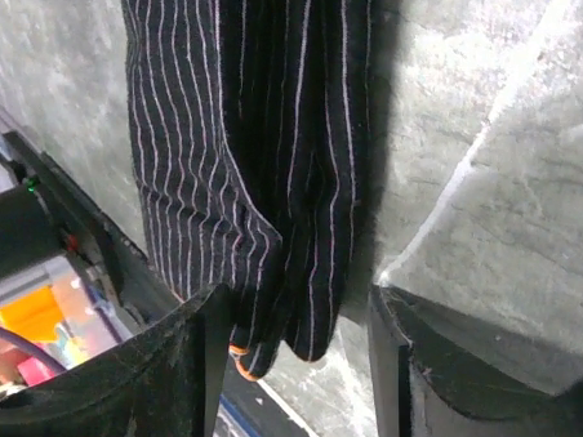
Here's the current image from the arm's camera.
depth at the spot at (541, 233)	10.0 cm.
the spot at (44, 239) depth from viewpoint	43.2 cm.
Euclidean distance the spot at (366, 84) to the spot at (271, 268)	5.8 cm.
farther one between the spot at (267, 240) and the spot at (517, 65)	The spot at (267, 240).
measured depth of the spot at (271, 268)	15.0 cm.
